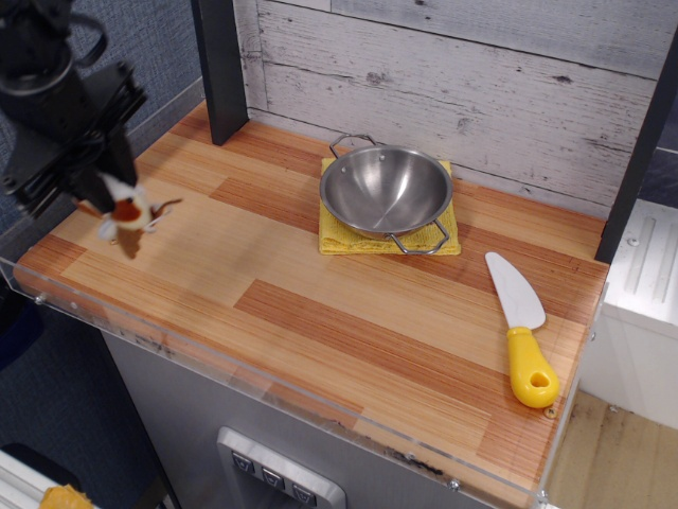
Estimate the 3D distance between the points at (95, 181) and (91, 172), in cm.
0.8
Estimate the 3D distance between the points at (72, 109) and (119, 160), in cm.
5.3
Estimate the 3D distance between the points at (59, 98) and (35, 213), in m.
0.068
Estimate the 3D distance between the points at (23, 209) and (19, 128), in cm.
4.5
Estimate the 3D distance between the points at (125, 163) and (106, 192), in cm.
2.1
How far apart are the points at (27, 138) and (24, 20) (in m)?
0.084
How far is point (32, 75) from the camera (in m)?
0.309
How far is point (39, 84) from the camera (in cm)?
30.7
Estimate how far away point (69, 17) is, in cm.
31.4
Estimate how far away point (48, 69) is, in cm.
30.7
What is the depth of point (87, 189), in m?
0.370
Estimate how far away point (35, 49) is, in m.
0.296
